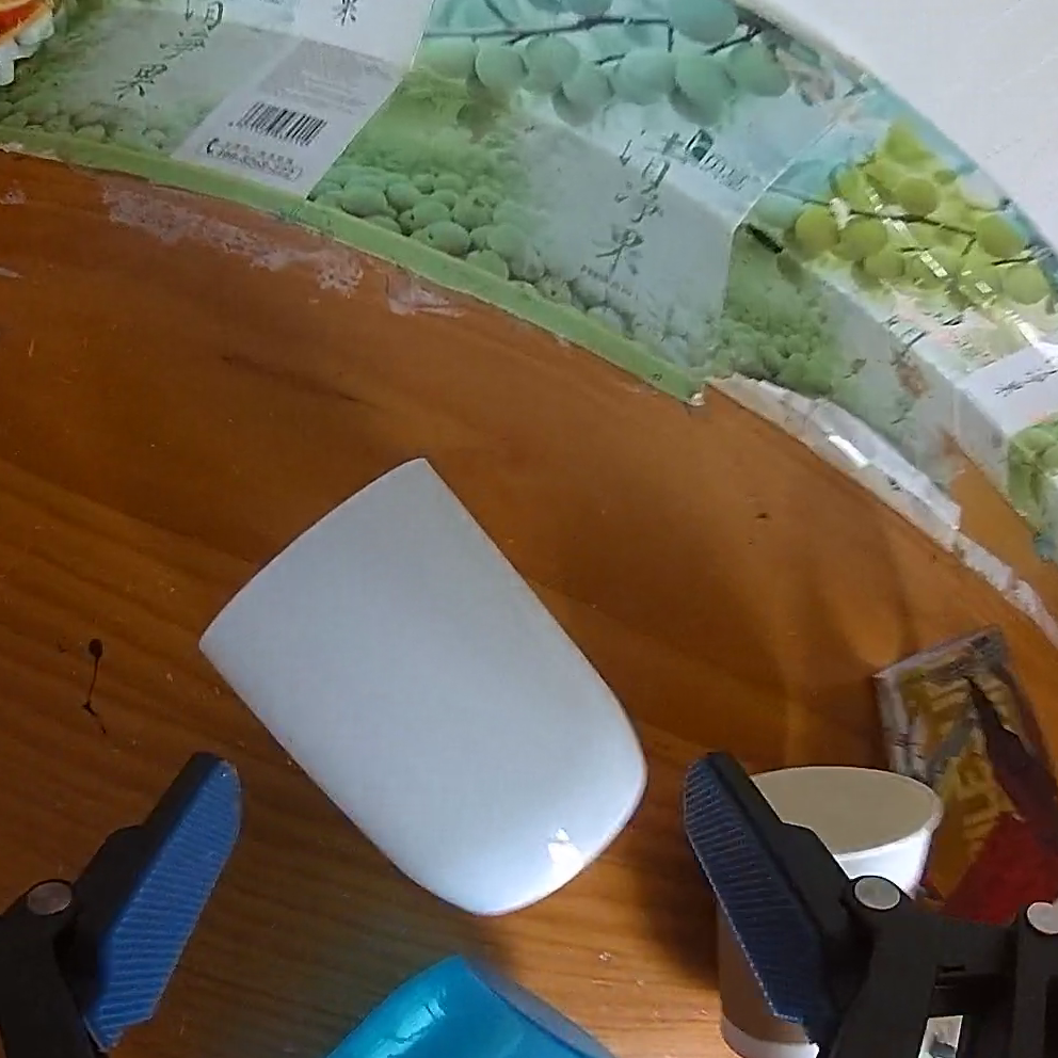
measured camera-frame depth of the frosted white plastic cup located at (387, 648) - 4.8 inches
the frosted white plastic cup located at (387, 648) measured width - 2.3 inches
